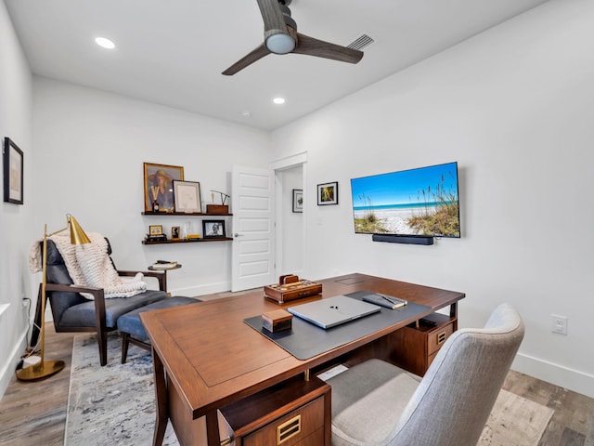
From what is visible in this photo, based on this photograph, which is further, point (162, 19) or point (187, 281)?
point (187, 281)

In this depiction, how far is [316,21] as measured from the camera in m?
2.32

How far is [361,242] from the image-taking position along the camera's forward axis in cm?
349

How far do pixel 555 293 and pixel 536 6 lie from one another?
217cm

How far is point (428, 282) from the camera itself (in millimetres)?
2830

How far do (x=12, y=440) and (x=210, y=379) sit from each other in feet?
5.44

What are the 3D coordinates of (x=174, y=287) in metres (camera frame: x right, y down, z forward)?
(-1.78, 0.94, 4.11)

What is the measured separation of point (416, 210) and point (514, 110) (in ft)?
3.63

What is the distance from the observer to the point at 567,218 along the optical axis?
2.02 meters

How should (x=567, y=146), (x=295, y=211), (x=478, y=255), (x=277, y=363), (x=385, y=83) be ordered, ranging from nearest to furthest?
(x=277, y=363) → (x=567, y=146) → (x=478, y=255) → (x=385, y=83) → (x=295, y=211)

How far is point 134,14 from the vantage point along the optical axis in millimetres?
2232

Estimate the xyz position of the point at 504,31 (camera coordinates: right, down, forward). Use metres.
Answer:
(1.71, -1.58, 2.31)

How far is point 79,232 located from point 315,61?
104 inches

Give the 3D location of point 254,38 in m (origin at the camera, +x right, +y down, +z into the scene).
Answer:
(-0.38, -1.67, 2.55)

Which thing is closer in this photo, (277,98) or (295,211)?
(277,98)

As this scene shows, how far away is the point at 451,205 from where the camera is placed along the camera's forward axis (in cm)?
255

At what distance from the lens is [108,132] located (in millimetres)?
3607

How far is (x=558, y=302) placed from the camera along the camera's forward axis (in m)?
2.07

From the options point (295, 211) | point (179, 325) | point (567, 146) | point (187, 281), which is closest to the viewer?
point (179, 325)

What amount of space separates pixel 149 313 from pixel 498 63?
3142mm

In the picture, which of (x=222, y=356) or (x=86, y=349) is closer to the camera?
(x=222, y=356)

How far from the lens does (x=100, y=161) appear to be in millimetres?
3566

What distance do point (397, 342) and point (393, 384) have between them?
1.37 ft
